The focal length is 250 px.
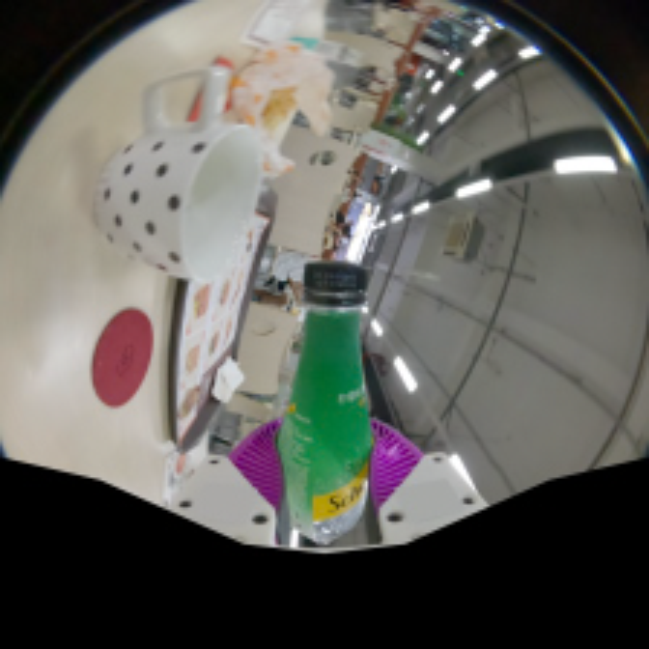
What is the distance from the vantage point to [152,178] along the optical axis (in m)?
0.073

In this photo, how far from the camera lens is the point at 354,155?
0.573 m

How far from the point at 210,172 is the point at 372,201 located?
7530mm

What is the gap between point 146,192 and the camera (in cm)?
7.5

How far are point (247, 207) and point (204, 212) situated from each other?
0.031 meters

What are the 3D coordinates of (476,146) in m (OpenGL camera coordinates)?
(3.338, 3.921, -3.728)

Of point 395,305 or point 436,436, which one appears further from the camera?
point 395,305

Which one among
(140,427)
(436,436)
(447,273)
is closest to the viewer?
(140,427)

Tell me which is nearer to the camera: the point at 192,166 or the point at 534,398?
the point at 192,166

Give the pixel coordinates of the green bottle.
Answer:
[331, 407]

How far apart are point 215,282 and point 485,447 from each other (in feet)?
11.953

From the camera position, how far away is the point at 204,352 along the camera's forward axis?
1.169 feet

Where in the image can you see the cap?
(337, 285)

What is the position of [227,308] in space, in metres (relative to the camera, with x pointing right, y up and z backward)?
(-0.170, 0.025, -0.413)

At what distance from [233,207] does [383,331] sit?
698.1cm

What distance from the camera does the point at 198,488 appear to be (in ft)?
0.216

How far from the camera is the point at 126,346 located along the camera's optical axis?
0.525ft

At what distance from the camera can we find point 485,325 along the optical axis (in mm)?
3330

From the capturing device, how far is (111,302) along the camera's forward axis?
131mm
